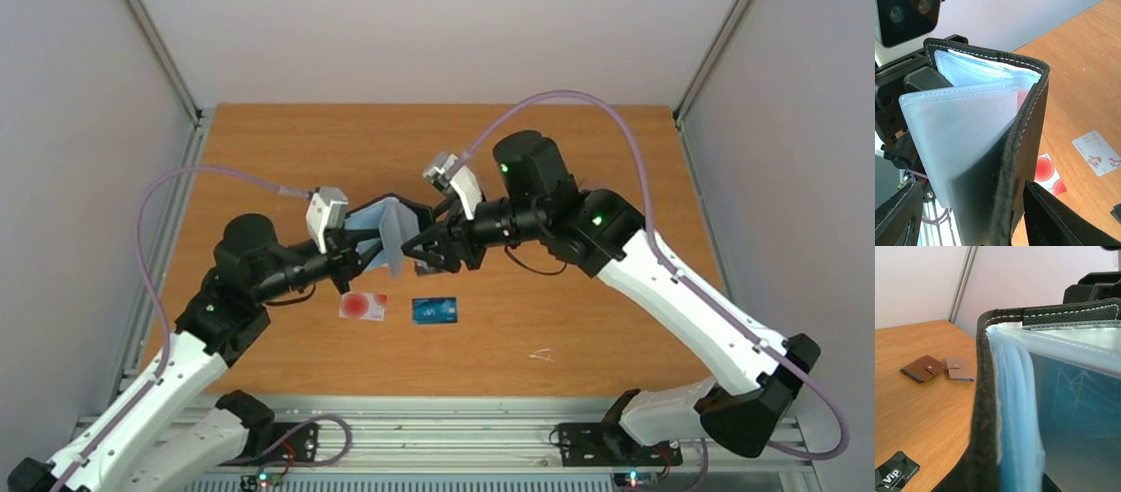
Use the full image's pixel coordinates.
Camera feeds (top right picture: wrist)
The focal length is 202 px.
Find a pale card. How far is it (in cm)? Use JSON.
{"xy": [1098, 152], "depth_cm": 39.1}
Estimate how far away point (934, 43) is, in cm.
12.5
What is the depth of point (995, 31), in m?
0.665
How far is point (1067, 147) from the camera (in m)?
0.422
